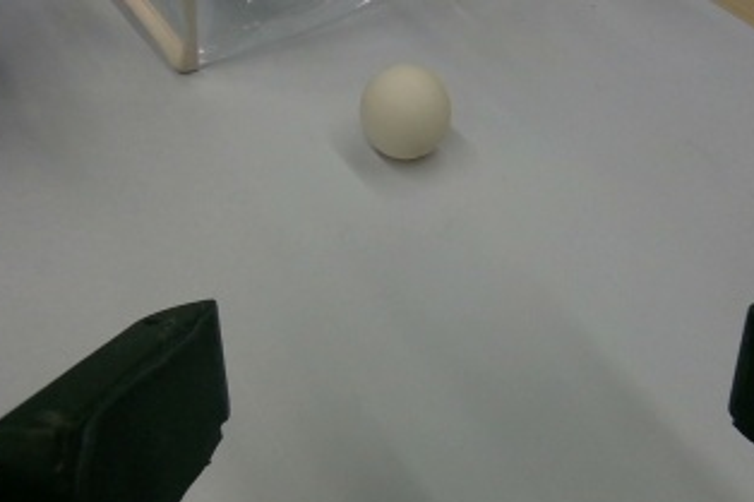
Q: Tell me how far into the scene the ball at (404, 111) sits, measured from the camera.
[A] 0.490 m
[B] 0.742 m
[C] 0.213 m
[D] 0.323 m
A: [C]
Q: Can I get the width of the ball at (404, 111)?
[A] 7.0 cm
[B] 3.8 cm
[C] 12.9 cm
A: [B]
